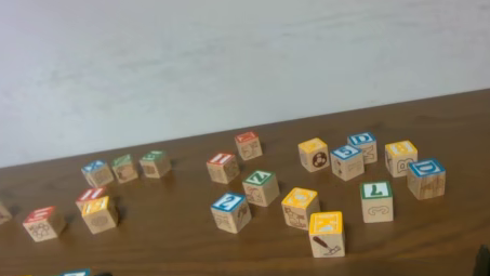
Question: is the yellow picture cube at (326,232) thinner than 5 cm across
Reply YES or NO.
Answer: YES

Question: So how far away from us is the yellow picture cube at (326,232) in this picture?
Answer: roughly 31.8 cm

